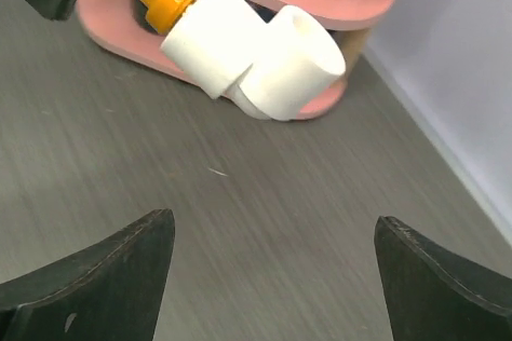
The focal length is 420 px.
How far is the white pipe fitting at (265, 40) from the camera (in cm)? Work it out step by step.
Physical size ~ 4.3 cm
Opposite edges: (210, 96), (298, 8)
Apparent size = sqrt((298 - 210)**2 + (96 - 8)**2) = 124 px
Depth = focal length * physical size / apparent size = 420 * 4.3 / 124 = 14.6 cm
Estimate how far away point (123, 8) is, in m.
0.586
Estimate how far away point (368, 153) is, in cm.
60.7
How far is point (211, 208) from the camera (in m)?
0.505
